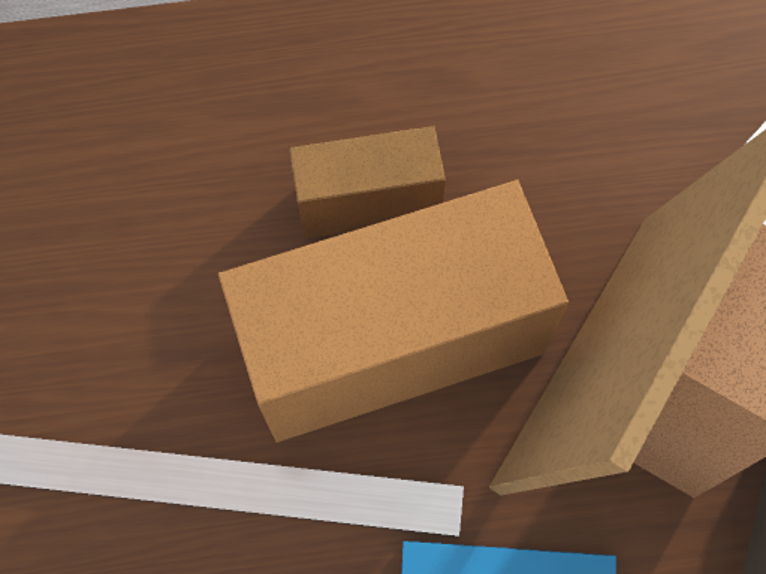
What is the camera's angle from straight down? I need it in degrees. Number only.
19

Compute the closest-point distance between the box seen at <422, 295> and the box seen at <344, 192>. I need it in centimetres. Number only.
2.6

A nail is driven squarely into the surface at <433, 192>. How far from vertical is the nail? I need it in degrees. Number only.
90

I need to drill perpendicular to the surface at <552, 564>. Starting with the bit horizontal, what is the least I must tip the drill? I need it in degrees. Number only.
90

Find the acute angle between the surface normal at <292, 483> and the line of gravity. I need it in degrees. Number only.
0

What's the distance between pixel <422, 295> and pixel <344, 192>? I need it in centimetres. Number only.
8.5

